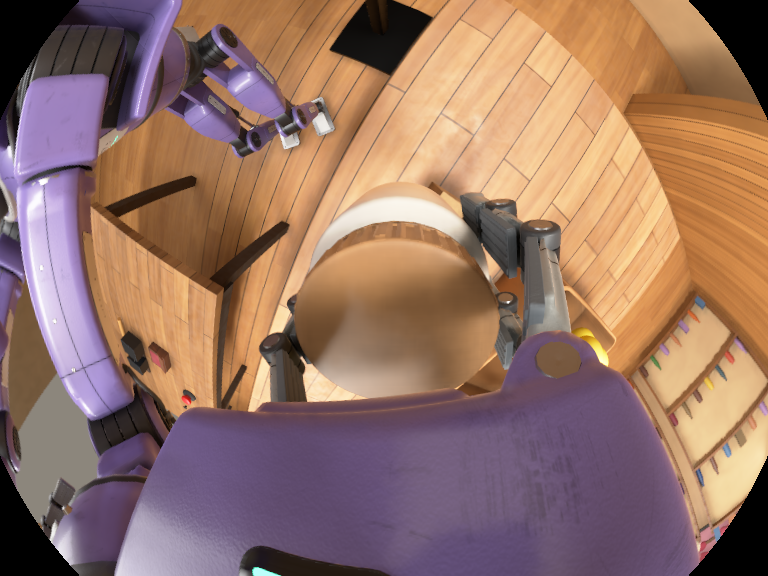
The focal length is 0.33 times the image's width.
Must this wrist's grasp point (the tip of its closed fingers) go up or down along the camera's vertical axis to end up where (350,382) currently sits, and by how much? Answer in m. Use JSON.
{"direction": "down", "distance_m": 0.046}

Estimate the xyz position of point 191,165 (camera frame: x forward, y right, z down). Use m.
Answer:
(1.192, -1.276, -0.812)

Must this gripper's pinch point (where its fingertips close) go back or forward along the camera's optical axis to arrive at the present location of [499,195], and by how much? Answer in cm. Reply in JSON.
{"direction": "forward", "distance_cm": 33.3}

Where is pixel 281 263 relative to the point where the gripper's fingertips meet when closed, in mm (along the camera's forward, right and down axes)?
(1405, -679, -154)

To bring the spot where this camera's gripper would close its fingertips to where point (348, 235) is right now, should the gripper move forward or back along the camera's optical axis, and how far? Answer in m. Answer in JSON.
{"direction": "back", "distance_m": 0.057}

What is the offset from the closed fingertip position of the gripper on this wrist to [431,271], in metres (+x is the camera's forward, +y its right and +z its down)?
(-0.072, 0.004, 0.001)

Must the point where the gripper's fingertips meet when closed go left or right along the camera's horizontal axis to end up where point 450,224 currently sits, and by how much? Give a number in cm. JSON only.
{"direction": "right", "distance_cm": 1.7}

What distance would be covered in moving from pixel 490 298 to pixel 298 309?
0.216 ft

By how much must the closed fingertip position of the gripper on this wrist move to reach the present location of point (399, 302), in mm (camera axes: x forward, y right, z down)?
(-66, -5, 11)

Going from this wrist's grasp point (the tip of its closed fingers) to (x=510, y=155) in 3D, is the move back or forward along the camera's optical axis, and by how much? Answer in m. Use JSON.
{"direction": "forward", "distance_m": 0.285}

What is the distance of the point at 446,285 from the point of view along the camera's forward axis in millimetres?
77

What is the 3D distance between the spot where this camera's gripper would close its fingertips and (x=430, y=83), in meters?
0.456

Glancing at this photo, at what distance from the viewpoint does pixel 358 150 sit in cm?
45.1

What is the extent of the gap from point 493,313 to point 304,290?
0.064m

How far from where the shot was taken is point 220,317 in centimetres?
88.0

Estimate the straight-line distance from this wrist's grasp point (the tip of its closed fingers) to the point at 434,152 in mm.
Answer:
409

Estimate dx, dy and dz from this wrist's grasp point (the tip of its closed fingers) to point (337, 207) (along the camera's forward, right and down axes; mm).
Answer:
(369, -109, -166)

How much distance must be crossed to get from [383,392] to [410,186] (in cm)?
11.2

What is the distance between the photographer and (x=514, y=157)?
0.433 metres

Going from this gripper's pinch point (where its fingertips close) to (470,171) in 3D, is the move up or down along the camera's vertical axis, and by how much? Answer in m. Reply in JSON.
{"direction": "up", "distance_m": 0.233}
